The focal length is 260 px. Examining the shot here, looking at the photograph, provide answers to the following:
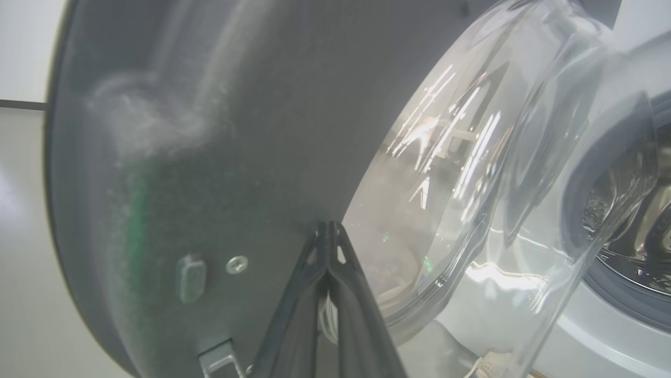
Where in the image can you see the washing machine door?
(208, 131)

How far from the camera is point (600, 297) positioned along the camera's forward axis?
35.3cm

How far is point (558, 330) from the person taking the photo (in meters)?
0.393

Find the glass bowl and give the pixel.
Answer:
(471, 157)

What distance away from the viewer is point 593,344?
1.204 ft

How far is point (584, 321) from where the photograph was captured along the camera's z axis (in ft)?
1.220

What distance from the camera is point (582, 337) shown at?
14.79 inches

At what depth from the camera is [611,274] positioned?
339 mm

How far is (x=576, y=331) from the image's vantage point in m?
0.380

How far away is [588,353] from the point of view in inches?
14.66
